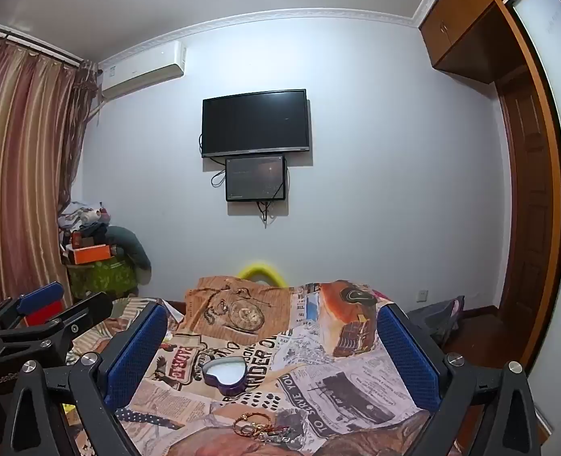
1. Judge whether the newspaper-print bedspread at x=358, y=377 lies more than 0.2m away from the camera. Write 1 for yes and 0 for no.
1
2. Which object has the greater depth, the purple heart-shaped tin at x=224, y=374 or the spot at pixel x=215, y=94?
Farther: the spot at pixel x=215, y=94
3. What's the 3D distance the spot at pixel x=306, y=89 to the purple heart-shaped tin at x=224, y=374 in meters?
About 1.6m.
